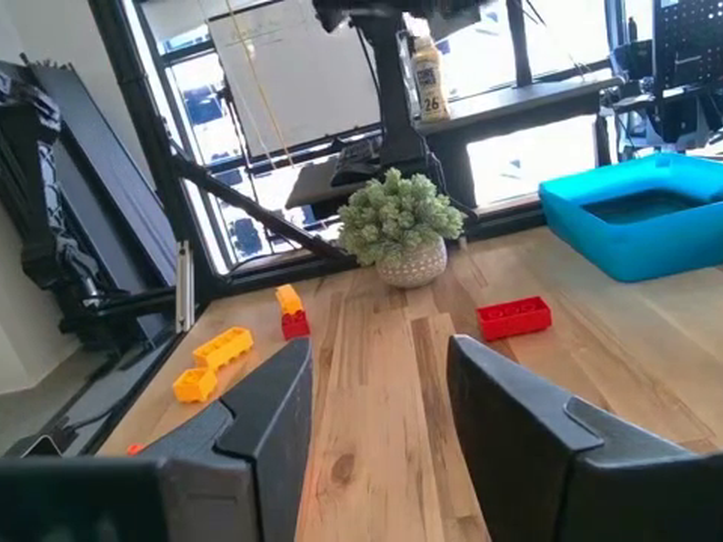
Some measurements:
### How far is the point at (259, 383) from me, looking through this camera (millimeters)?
81 mm

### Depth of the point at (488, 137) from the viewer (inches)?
43 in

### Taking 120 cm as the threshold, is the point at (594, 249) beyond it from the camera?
no

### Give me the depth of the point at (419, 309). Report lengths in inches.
23 in

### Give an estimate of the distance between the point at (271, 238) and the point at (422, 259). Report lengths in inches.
14 in

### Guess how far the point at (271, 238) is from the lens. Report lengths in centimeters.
88 cm

